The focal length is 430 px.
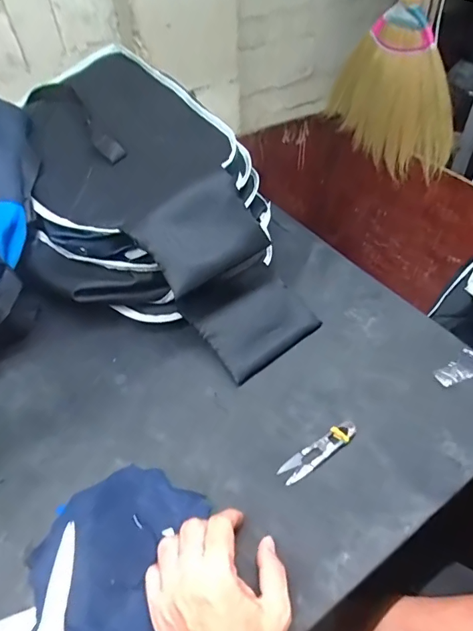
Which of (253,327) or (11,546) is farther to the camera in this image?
(253,327)

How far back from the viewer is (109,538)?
42.3 cm

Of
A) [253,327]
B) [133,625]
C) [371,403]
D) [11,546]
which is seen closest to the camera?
[133,625]

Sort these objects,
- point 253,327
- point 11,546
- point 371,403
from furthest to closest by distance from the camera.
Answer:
point 253,327 > point 371,403 > point 11,546

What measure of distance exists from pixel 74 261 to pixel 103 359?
0.459ft

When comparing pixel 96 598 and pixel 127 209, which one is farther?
pixel 127 209

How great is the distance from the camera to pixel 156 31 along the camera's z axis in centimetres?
118.5

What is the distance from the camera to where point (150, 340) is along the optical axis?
601 mm

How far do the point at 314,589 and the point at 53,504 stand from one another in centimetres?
27.6

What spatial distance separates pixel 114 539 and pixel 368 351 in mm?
373

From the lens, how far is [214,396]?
1.789 feet

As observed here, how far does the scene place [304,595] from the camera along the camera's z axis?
1.288 ft

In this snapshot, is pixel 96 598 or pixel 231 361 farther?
pixel 231 361

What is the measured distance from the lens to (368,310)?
61.1cm

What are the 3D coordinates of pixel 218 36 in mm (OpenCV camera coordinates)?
(-51, -797, 1245)

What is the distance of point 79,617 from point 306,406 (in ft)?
1.012

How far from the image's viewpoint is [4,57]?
1045 millimetres

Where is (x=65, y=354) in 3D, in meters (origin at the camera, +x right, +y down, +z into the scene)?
(-0.229, 0.053, 0.583)

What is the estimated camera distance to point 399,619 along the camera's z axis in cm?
48.3

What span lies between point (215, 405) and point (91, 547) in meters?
0.199

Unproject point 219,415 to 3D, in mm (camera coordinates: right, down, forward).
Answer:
(-20, 122, 525)

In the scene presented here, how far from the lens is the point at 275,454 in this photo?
488 millimetres

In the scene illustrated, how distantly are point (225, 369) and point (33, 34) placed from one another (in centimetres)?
102.2
